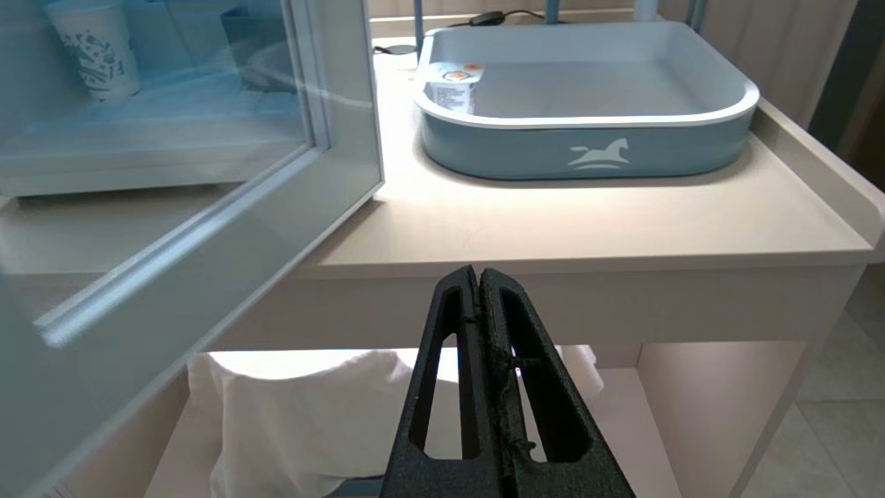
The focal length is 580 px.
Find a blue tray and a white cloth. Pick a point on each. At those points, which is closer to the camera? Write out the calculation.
Blue tray: at (657, 148), depth ≈ 52.8 cm
White cloth: at (289, 440), depth ≈ 76.5 cm
Depths: 52.8 < 76.5
Closer to the camera: blue tray
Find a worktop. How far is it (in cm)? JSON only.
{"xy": [612, 220], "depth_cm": 49.2}
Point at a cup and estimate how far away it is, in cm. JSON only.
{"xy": [98, 49], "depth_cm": 58.3}
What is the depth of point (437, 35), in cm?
76.5
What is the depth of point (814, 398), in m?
1.438
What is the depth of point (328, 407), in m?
0.740
